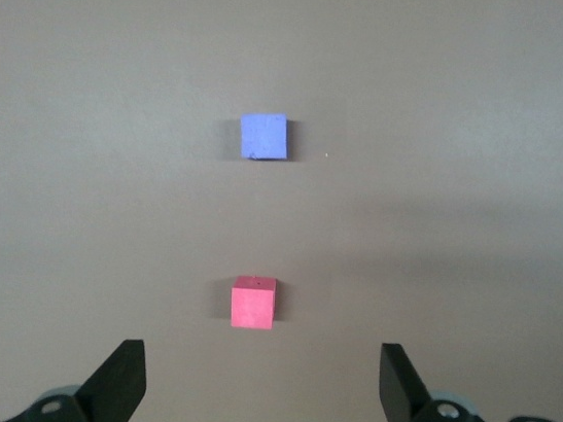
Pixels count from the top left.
Input: how far away is the pinkish-red block @ [254, 292] from the purple-blue block @ [262, 129]
Answer in inches. Round it.
Output: 9
Input: Does the purple-blue block @ [262, 129] measure less than 6 in from side to side?
Output: yes
Input: width check, the pinkish-red block @ [254, 292] vs 1 in: is it wider
Output: yes
